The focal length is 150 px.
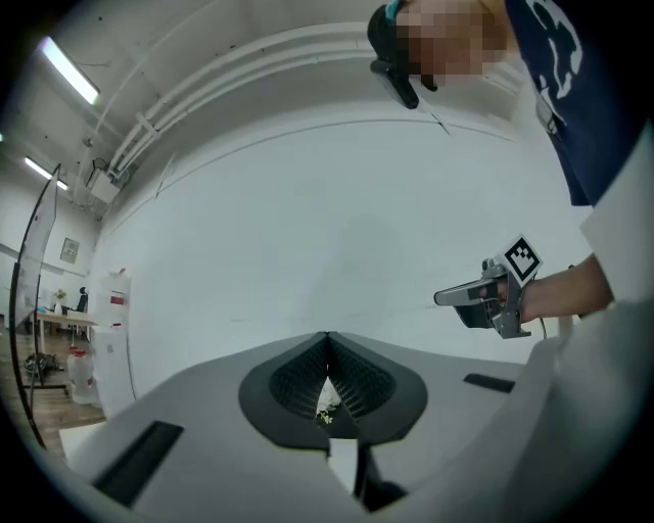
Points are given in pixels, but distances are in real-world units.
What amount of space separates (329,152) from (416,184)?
0.467 metres

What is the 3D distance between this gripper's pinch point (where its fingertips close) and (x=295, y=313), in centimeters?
45.0

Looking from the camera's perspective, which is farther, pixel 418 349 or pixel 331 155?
pixel 331 155

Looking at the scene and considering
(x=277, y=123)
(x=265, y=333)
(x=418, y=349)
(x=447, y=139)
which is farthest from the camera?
(x=277, y=123)

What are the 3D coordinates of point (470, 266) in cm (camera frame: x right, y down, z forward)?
(55.4, 2.4, 46.5)

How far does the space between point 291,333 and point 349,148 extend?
2.984ft

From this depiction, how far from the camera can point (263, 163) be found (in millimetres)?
775

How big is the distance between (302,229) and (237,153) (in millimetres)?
847

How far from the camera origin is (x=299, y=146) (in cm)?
77.1

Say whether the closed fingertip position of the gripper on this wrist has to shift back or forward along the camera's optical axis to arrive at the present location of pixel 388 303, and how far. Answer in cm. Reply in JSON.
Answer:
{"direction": "forward", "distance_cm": 37.6}

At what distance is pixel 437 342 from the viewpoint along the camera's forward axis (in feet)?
1.374

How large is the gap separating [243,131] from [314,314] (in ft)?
4.829

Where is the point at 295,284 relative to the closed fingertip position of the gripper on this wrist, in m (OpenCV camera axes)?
(-0.119, 0.037, 0.442)

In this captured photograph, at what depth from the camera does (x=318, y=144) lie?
0.754m

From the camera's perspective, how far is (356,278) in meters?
0.526

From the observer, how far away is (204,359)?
51.7cm

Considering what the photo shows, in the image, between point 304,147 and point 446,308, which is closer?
point 446,308

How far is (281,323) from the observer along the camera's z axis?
0.519m

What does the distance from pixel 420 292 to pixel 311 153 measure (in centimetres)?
84.2

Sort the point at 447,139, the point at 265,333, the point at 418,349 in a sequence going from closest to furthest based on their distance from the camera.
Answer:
the point at 418,349 < the point at 265,333 < the point at 447,139

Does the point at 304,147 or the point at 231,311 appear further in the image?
the point at 304,147

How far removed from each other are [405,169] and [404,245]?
0.403 meters

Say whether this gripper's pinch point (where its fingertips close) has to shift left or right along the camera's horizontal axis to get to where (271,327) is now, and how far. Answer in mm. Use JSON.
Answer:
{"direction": "left", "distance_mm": 209}

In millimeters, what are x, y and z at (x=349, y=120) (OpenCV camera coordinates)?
(154, -913, 795)

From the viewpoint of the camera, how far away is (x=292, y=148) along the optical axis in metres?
0.775

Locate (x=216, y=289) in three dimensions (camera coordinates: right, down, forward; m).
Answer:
(-0.492, 0.133, 0.599)

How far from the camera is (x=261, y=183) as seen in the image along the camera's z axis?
730mm
